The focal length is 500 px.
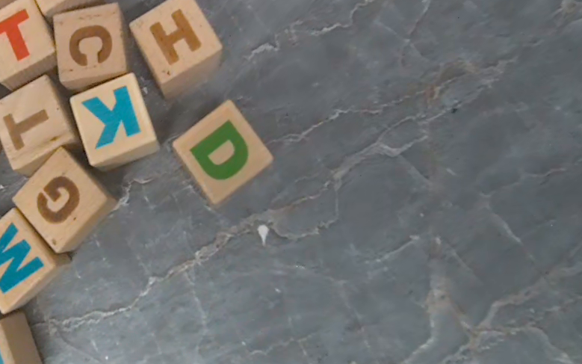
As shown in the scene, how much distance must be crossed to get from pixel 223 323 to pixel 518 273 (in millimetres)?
124

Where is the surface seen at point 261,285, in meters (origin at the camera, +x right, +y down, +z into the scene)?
(-0.015, 0.042, 0.232)

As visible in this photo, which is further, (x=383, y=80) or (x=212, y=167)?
(x=383, y=80)

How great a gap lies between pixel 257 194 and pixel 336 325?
2.37 inches

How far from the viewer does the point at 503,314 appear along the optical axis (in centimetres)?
25.0

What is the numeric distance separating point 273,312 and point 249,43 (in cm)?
11.4

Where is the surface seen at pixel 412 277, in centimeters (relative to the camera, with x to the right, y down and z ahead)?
(4.7, 3.6, 24.4)

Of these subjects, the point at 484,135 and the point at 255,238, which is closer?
the point at 255,238

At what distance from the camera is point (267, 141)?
9.32 inches

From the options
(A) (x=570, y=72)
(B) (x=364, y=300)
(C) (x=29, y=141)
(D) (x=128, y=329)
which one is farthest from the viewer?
(A) (x=570, y=72)

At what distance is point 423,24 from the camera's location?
0.835 ft

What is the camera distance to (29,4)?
19.3cm

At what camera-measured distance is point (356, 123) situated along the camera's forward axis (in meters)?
0.24

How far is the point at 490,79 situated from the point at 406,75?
35 millimetres

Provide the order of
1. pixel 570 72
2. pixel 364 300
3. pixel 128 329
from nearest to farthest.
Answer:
pixel 128 329
pixel 364 300
pixel 570 72

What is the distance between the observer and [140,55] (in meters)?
0.23

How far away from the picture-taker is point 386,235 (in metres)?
0.24

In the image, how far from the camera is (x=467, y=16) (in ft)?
0.85

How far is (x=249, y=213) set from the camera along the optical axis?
0.764 feet

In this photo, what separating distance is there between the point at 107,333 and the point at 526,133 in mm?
200

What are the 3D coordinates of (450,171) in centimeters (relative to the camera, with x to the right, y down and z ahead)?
(6.4, -0.6, 25.1)

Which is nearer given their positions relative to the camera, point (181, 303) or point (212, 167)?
point (212, 167)

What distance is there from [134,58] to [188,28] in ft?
0.13
